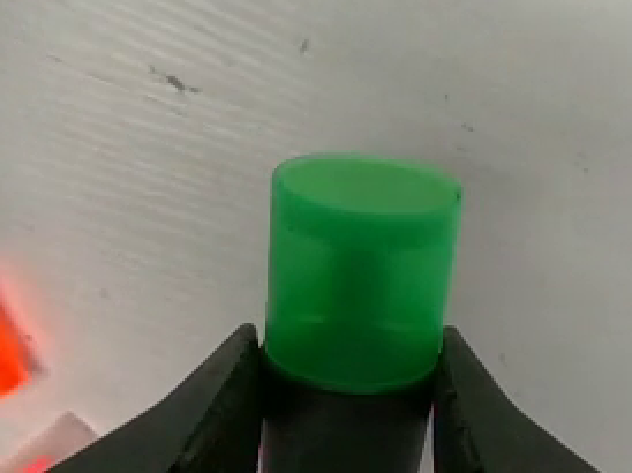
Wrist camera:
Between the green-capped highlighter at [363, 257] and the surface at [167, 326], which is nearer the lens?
green-capped highlighter at [363, 257]

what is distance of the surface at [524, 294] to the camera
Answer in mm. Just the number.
217

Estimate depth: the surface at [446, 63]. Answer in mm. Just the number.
199

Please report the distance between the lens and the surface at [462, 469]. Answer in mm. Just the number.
87

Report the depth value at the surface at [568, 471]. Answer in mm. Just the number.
86

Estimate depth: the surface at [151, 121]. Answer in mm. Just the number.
211

